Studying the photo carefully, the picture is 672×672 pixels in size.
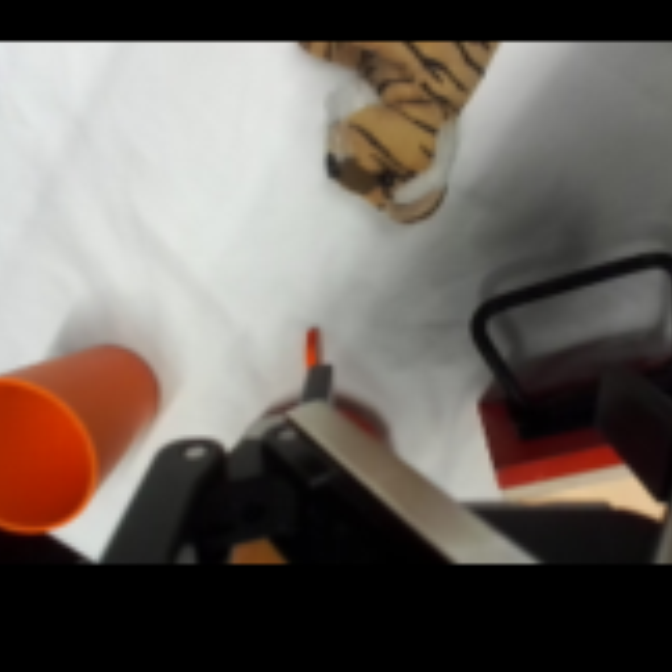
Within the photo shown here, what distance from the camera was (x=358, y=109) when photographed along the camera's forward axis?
211 millimetres

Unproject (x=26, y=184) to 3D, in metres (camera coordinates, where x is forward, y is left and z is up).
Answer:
(0.295, 0.176, 0.087)

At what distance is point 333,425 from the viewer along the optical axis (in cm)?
10.8

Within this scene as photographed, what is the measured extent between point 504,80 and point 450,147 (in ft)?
0.197

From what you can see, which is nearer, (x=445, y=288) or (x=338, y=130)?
(x=338, y=130)

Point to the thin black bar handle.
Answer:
(586, 329)

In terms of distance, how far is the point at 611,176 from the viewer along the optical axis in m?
0.246

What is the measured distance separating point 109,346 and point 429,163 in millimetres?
221

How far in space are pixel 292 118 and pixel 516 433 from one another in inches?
7.84

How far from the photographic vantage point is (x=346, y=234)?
276mm

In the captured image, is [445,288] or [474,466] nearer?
[445,288]

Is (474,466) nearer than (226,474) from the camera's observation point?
No

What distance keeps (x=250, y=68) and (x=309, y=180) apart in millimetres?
64

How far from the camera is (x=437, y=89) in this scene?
20.2cm

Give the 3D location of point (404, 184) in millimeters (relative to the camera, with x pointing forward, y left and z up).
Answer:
(213, -30, 66)

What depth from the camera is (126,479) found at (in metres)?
0.348

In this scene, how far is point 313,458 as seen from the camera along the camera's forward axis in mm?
105

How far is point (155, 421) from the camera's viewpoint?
1.086 ft
